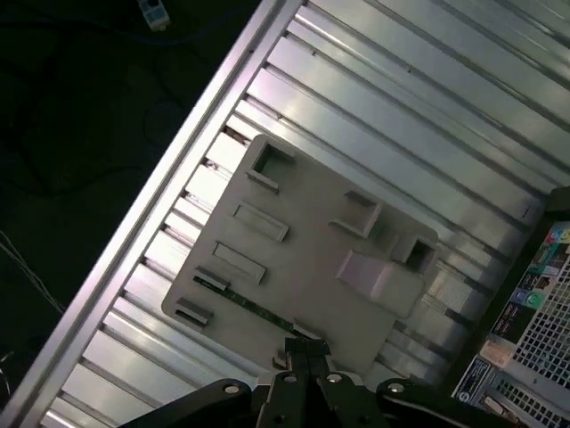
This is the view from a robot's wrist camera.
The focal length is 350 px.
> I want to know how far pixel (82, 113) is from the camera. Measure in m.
1.164
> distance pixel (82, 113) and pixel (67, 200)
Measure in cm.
29.3
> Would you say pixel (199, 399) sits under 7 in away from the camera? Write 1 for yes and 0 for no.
1
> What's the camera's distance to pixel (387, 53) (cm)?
37.1
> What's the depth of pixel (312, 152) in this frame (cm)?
36.8
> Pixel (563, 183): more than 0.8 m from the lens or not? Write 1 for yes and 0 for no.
0
